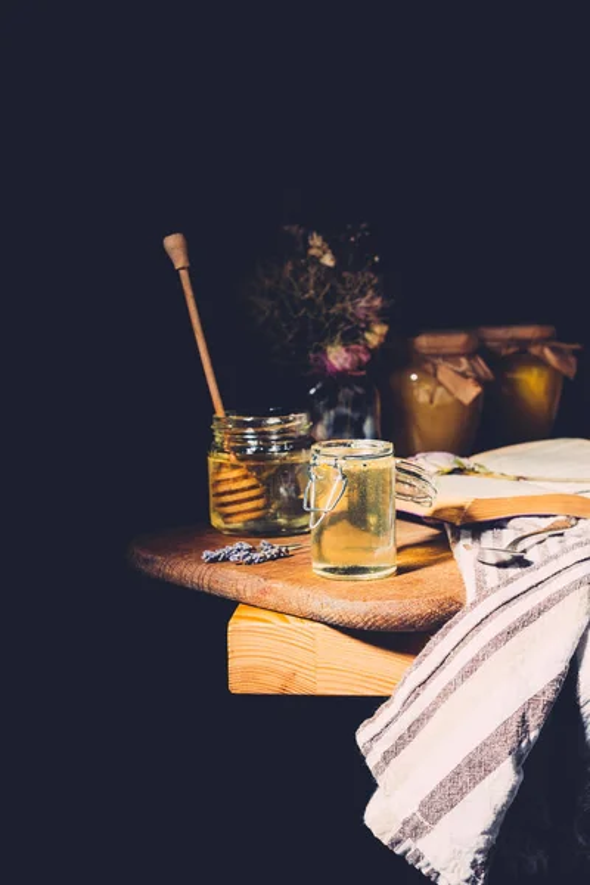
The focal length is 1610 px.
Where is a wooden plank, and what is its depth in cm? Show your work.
Pixel: (310, 590)
Edges: (130, 558), (463, 593)
Size in pixels = √((463 − 130)² + (593 − 558)²) = 335 px
True size ≈ 23.2 cm
Distance from the camera = focal length × true size / size in pixels = 1610 × 23.2 / 335 = 111.5 cm
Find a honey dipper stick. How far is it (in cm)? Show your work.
Pixel: (232, 475)
Edges: (173, 233), (244, 519)
Size in pixels = √((244 − 173)² + (519 − 233)²) = 295 px
True size ≈ 22.9 cm
Distance from the camera = focal length × true size / size in pixels = 1610 × 22.9 / 295 = 125.0 cm
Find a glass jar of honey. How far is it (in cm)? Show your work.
Pixel: (258, 474)
Edges: (252, 534), (266, 416)
Size in pixels = √((266 − 252)² + (534 − 416)²) = 119 px
True size ≈ 9.3 cm
Distance from the camera = focal length × true size / size in pixels = 1610 × 9.3 / 119 = 125.8 cm
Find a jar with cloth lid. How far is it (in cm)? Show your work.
Pixel: (435, 394)
Edges: (410, 455), (460, 331)
Size in pixels = √((460 − 410)² + (455 − 331)²) = 134 px
True size ≈ 12.1 cm
Distance from the camera = focal length × true size / size in pixels = 1610 × 12.1 / 134 = 145.4 cm
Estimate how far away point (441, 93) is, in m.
1.66
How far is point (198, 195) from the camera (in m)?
1.41
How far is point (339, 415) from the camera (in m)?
1.41
